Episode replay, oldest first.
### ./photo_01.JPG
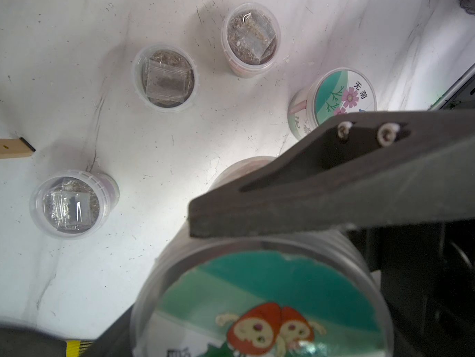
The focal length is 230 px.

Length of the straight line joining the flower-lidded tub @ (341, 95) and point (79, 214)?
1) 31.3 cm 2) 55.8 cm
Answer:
1
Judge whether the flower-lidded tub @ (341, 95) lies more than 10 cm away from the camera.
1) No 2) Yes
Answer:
2
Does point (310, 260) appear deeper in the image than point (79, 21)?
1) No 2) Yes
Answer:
1
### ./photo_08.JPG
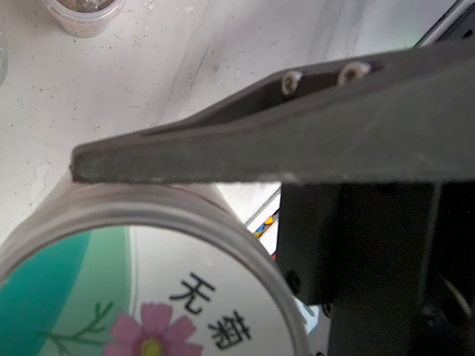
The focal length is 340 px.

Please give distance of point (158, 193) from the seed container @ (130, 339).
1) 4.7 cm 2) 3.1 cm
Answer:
2
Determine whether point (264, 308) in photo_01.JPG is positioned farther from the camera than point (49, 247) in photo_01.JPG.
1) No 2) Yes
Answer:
1
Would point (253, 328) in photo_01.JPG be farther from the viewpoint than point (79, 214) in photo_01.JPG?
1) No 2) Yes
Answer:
1
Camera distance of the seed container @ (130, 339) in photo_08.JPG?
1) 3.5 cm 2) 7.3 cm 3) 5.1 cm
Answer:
2
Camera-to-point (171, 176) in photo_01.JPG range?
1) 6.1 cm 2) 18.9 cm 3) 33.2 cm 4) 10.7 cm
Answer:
3
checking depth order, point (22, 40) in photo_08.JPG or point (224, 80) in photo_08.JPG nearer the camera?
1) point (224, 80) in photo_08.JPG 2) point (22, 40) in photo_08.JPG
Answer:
2
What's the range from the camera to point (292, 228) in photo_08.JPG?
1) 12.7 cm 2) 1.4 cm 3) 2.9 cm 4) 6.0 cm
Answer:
1
